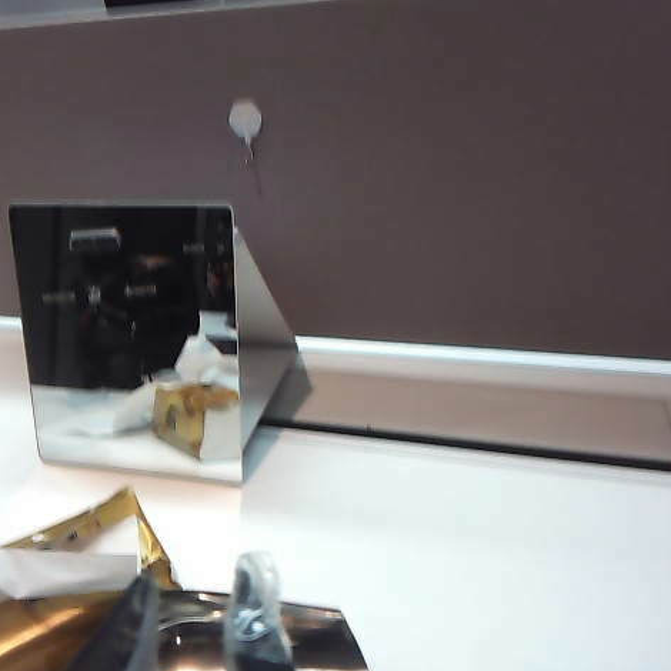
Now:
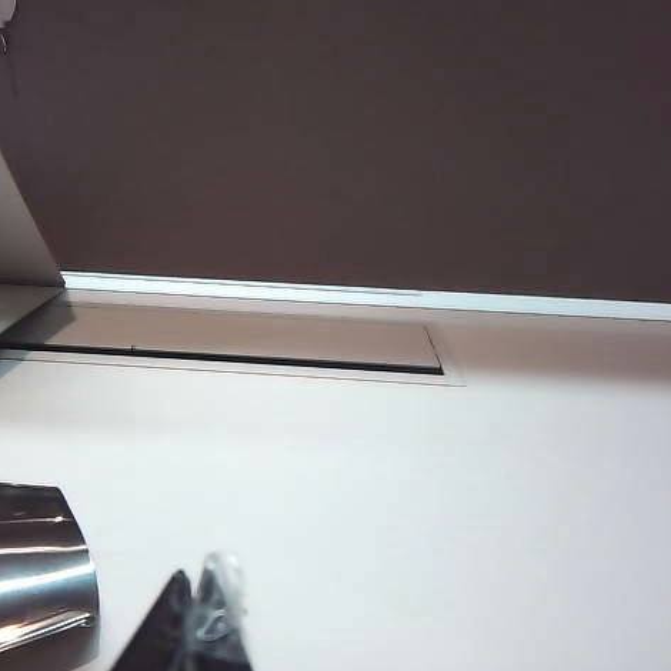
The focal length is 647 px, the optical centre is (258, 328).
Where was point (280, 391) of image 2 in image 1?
[518, 489]
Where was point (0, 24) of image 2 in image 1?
[248, 140]
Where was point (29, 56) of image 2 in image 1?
[273, 164]
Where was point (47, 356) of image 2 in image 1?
[298, 433]
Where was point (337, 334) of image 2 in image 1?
[570, 413]
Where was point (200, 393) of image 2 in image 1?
[440, 487]
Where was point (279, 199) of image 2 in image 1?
[508, 275]
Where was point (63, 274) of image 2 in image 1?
[296, 340]
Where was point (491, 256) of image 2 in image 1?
out of view
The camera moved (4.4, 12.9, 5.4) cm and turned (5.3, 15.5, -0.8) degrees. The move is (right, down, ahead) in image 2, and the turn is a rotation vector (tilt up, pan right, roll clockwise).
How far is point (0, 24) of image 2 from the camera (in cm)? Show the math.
Same point in image 1: (248, 140)
Lens distortion: small
Corrected for the turn = (248, 140) rotated by (-5.3, -15.5, 0.8) degrees = (72, 196)
Parallax in y = 196 - 24 = 172 px
Pixels from centre = 196 - 328 = -132 px
Depth = (focal length * move down - pixels from centre * move ahead) / parallax = (647 * 12.9 - (-132) * 5.4) / 172 = (8346.3 - (-712.8)) / 172 = 9059.1 / 172 = 52.7 cm
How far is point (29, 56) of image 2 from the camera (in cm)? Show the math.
Same point in image 1: (273, 164)
Lens distortion: small
Corrected for the turn = (273, 164) rotated by (-5.3, -15.5, 0.8) degrees = (98, 222)
Parallax in y = 222 - 56 = 166 px
Pixels from centre = 222 - 328 = -106 px
Depth = (focal length * move down - pixels from centre * move ahead) / parallax = (647 * 12.9 - (-106) * 5.4) / 166 = (8346.3 - (-572.4)) / 166 = 8918.7 / 166 = 53.7 cm
